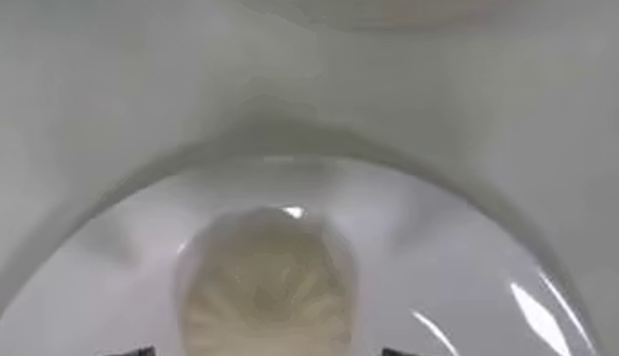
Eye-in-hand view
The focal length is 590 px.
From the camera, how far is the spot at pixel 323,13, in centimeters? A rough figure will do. 33 cm.
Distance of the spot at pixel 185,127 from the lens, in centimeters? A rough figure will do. 31 cm.
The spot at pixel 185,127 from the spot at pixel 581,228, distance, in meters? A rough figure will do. 0.22 m.
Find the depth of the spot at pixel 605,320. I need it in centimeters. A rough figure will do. 32 cm.
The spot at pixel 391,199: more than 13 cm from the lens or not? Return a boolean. True
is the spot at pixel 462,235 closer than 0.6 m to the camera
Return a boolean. True
